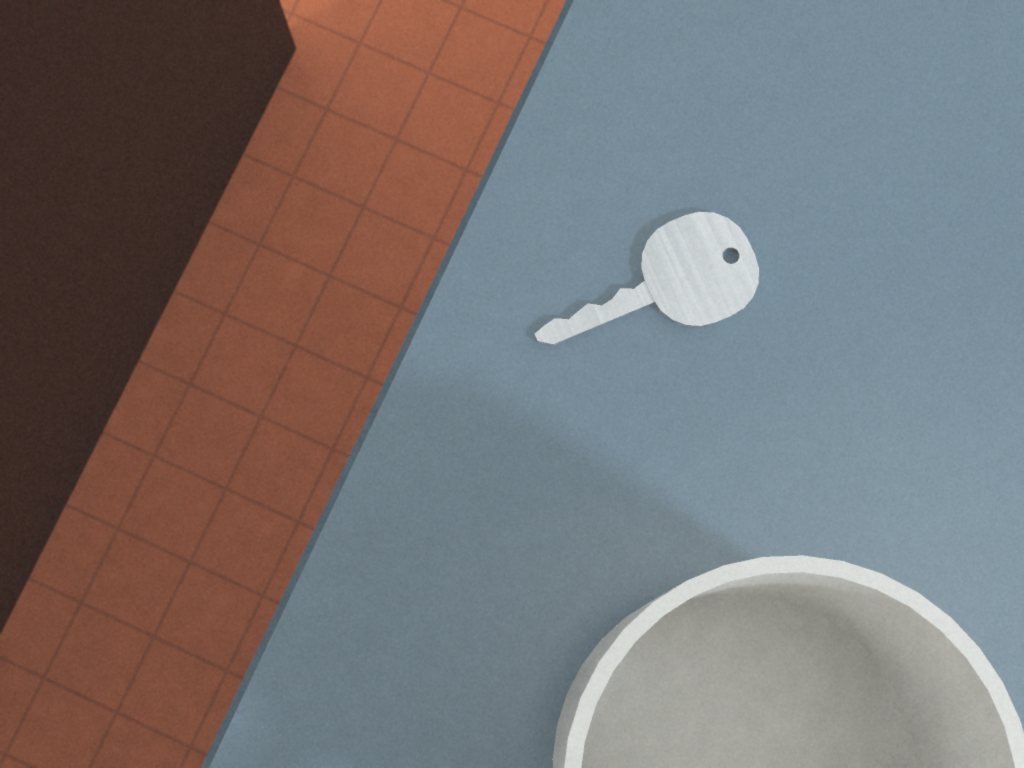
Judging from the image, how far is point [478, 478] from the key at [678, 279] in mm? -> Roughly 66 mm
Tell me how far into the scene the key at [678, 279] sits, measured from the camera. Give it in mm. -> Roughly 374 mm
Point [673, 665] — depth in mm? -> Roughly 357 mm
